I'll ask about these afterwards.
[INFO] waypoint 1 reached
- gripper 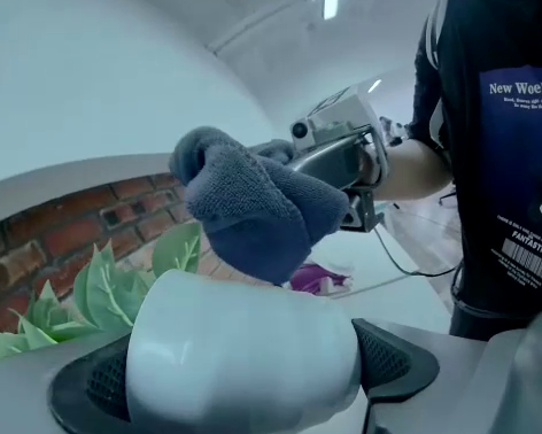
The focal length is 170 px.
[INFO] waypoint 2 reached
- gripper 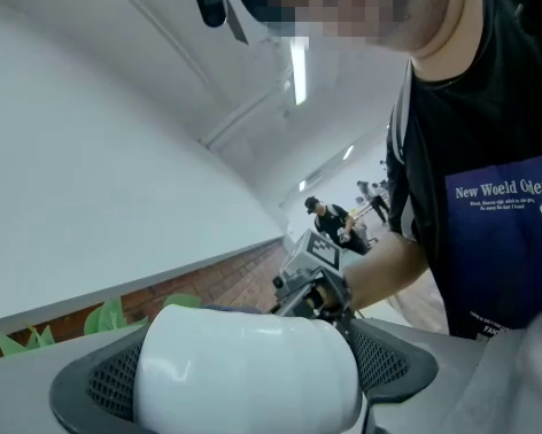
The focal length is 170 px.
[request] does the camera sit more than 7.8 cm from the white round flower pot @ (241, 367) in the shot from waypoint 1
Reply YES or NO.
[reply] NO
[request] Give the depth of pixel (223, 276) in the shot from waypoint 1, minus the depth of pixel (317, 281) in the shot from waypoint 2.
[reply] 32.6 cm
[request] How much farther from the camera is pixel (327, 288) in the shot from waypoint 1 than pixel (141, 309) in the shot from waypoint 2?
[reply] 31.5 cm
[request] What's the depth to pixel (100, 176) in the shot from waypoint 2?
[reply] 33.9 cm
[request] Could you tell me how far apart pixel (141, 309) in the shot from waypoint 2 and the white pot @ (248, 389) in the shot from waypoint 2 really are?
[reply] 49.2 cm
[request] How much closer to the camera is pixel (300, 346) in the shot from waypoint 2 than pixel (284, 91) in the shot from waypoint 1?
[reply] 278.3 cm
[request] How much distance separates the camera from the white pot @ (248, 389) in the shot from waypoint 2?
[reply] 4.0 cm
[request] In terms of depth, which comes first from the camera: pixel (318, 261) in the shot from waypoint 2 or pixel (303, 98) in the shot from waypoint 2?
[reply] Pixel (318, 261) in the shot from waypoint 2
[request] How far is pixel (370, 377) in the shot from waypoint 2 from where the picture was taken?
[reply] 5.2 cm
